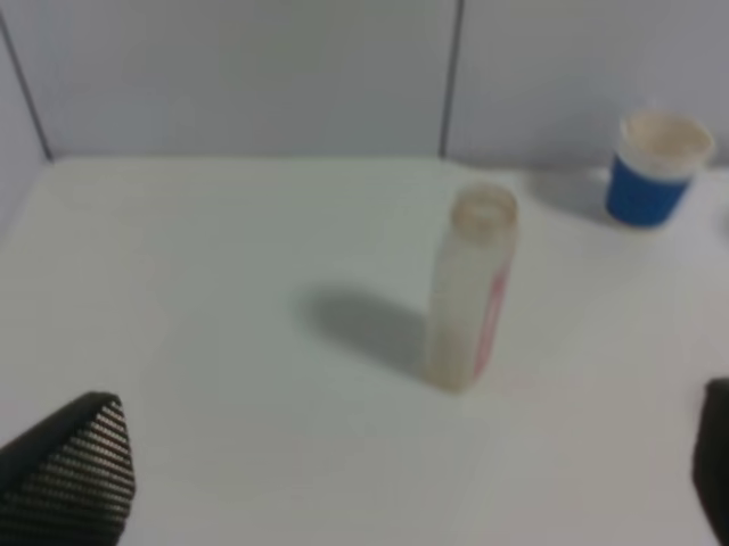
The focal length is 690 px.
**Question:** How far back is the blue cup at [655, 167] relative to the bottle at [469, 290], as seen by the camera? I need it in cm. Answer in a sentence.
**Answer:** The gap is 15.3 centimeters.

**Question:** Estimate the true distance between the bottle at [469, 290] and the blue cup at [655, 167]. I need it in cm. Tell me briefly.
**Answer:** 23.5 centimeters

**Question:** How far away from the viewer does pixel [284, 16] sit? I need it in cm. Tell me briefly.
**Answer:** 54.4 centimeters or so.

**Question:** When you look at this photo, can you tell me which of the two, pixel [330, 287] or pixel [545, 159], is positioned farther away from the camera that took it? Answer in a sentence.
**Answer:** That would be pixel [545, 159].

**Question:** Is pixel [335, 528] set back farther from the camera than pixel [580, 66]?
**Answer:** No

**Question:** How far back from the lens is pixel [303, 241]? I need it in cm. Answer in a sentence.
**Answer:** I'd estimate 51.2 centimeters.

